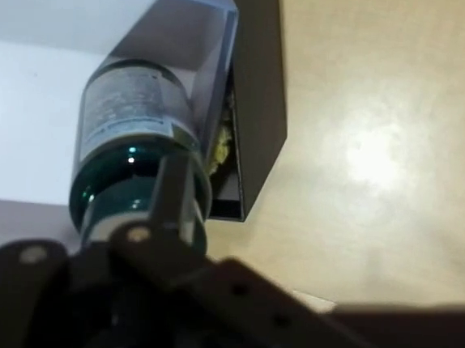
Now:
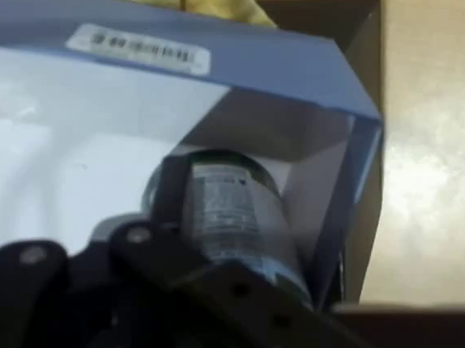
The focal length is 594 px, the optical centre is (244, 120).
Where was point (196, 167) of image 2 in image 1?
[119, 65]
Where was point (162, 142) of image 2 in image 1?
[94, 55]
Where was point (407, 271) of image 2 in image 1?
[311, 188]
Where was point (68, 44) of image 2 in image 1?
out of view
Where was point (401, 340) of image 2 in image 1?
on the gripper
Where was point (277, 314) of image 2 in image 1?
on the gripper
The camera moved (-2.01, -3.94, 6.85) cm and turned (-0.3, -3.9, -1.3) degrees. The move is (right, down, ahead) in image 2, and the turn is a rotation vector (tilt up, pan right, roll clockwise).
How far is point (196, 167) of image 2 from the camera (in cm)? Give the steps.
Match in image 1: (119, 65)
Lens distortion: small
Corrected for the turn = (119, 65) rotated by (0.3, 3.9, 1.3) degrees = (162, 60)
Parallax in y = 60 - 167 = -107 px
Pixels from centre = 60 - 120 = -60 px
Depth = (focal length * move down - pixels from centre * move ahead) / parallax = (594 * (-3.94) - (-60) * 6.85) / (-107) = (-2340.36 - (-411)) / (-107) = -1929.36 / (-107) = 18.0 cm
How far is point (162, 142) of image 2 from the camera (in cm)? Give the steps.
Match in image 1: (94, 55)
Lens distortion: small
Corrected for the turn = (94, 55) rotated by (0.3, 3.9, 1.3) degrees = (138, 50)
Parallax in y = 50 - 142 = -92 px
Pixels from centre = 50 - 120 = -70 px
Depth = (focal length * move down - pixels from centre * move ahead) / parallax = (594 * (-3.94) - (-70) * 6.85) / (-92) = (-2340.36 - (-479.5)) / (-92) = -1860.86 / (-92) = 20.2 cm
